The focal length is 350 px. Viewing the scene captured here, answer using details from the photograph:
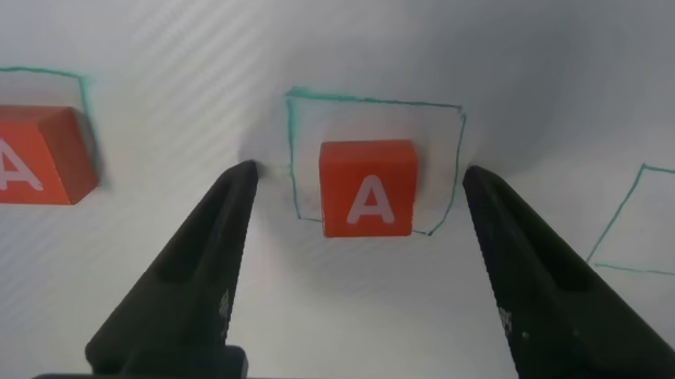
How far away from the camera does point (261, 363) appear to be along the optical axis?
17.7 cm

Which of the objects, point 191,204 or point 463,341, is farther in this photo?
point 463,341

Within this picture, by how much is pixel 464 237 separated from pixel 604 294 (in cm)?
6.1

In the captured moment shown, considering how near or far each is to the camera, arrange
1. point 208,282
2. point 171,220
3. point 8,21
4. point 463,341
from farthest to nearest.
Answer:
point 463,341, point 171,220, point 8,21, point 208,282

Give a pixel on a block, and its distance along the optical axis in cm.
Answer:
(366, 188), 11.0 cm

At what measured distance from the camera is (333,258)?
5.64 inches

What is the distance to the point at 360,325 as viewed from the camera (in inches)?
6.42

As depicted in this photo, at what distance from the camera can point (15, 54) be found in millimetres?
105

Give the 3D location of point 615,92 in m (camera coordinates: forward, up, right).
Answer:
(0.110, 0.030, 0.086)

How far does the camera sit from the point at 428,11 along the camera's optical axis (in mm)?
99

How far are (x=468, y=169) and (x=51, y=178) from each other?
13.6 cm

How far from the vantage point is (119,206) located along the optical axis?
13.2 cm

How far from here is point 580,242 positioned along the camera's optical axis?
138 millimetres

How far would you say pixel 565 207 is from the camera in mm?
131

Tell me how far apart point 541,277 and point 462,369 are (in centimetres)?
12.2

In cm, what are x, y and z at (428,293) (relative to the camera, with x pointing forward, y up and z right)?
(15.3, -4.5, 3.9)

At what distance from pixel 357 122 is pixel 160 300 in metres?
0.08

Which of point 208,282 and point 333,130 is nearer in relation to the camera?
point 208,282
